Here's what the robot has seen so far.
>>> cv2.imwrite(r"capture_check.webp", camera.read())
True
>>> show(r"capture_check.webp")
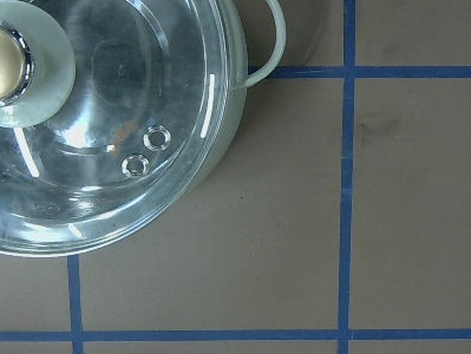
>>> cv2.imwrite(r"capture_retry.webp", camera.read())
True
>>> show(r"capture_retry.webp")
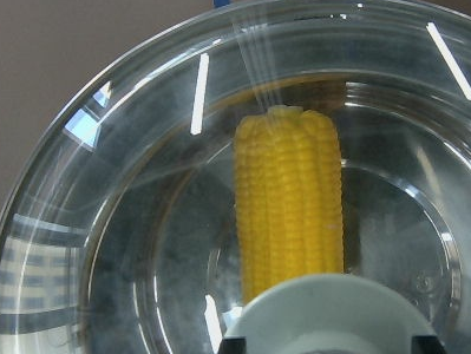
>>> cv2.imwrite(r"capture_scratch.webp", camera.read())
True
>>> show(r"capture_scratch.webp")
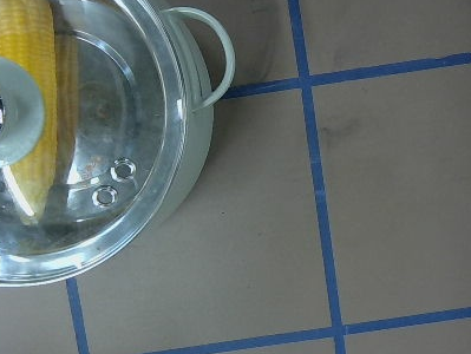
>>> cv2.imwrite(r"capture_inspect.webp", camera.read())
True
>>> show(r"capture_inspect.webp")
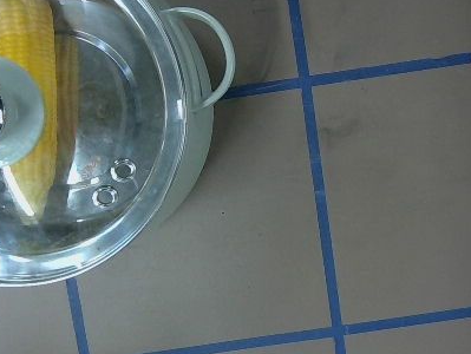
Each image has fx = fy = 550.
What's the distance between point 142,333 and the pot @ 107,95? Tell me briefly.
That's roughly 238 millimetres.

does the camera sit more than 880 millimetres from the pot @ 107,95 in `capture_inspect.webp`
No.

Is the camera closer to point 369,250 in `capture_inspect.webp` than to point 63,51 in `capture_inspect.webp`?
No.

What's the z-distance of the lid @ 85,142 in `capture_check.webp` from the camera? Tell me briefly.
It's roughly 377 millimetres from the lens.

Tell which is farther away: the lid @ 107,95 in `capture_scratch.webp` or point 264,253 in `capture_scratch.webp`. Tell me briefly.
Point 264,253 in `capture_scratch.webp` lies farther out.

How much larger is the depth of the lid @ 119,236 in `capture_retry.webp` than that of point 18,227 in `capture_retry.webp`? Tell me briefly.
34 millimetres farther.

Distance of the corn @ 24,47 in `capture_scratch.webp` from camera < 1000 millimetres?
Yes.

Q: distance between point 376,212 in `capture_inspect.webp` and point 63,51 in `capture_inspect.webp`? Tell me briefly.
301 millimetres or so.

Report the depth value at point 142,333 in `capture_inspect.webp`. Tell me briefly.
It's roughly 537 millimetres from the lens.

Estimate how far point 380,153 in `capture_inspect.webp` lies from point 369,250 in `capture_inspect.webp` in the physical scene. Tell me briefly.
Somewhere around 92 millimetres.

